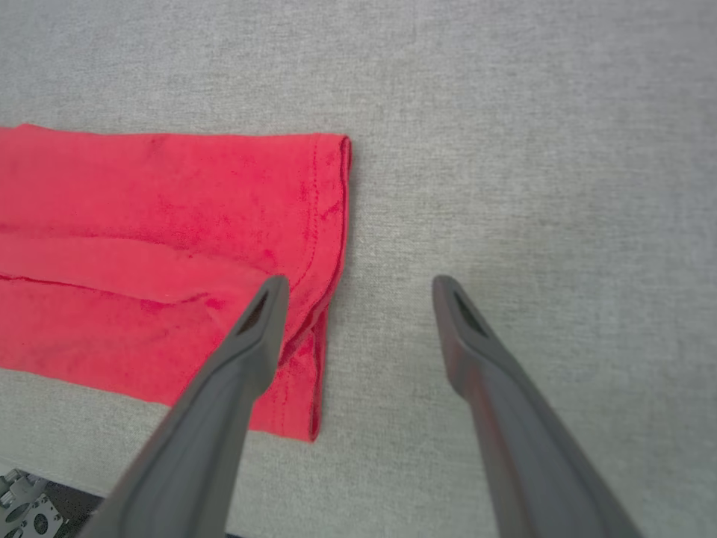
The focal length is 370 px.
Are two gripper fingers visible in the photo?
Yes, two are visible.
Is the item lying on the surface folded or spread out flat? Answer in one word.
Folded
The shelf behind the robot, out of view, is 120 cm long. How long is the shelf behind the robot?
The shelf behind the robot is 120 cm long.
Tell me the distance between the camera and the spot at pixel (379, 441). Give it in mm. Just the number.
166
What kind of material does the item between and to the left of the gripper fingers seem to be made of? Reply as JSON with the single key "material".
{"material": "fabric"}
